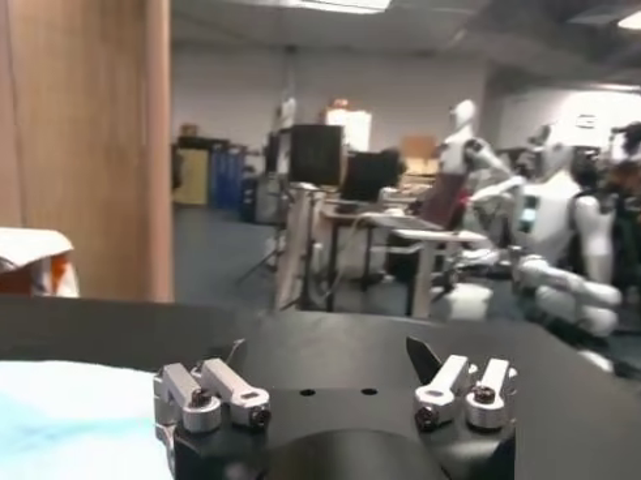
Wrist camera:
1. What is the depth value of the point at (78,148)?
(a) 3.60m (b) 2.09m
b
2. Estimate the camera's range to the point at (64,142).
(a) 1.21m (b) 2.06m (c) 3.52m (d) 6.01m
b
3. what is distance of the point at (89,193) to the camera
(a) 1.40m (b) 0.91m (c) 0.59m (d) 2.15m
d
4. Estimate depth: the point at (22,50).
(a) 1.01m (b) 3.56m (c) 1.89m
c
